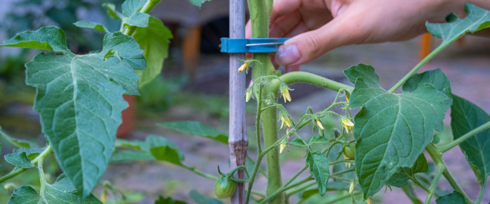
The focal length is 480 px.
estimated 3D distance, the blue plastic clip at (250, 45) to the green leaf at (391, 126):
0.134 meters
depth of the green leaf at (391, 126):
0.313 meters
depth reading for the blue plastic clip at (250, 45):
0.391 meters
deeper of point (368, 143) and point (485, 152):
point (485, 152)
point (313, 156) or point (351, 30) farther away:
point (351, 30)
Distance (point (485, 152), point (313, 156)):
0.194 meters
